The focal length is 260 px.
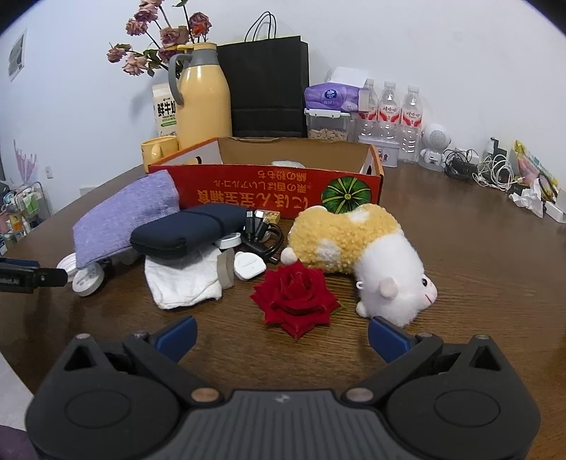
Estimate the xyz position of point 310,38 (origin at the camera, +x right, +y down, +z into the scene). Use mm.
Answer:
(75, -610, 551)

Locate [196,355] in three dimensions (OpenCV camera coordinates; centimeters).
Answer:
(-6.2, 7.0, 17.0)

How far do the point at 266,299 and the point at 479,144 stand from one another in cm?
79.7

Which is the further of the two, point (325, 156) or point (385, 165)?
point (385, 165)

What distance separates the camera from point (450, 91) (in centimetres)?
52.2

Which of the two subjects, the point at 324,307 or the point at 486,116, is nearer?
the point at 324,307

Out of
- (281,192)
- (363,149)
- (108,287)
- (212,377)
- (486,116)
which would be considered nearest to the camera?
(212,377)

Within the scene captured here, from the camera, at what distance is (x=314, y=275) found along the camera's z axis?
0.612 ft

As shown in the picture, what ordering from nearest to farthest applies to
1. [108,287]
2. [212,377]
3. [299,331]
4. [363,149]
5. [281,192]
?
[212,377] < [299,331] < [108,287] < [281,192] < [363,149]

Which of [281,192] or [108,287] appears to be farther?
[281,192]

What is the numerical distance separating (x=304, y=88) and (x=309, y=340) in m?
0.62

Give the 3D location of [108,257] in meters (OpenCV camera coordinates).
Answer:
(-0.170, 0.002, 0.214)

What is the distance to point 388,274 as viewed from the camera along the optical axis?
175 millimetres

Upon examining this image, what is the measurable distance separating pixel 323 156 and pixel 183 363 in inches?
17.67

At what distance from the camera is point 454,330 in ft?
0.59

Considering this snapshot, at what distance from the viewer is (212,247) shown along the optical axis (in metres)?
0.26

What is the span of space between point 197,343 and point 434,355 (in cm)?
15.8

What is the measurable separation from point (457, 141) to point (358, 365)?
0.75 m

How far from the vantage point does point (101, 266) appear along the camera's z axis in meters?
0.23

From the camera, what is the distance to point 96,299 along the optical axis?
0.21 meters

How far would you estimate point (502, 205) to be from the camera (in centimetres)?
43.4

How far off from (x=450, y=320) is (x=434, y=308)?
0.02 metres

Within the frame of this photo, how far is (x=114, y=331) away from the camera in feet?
0.59
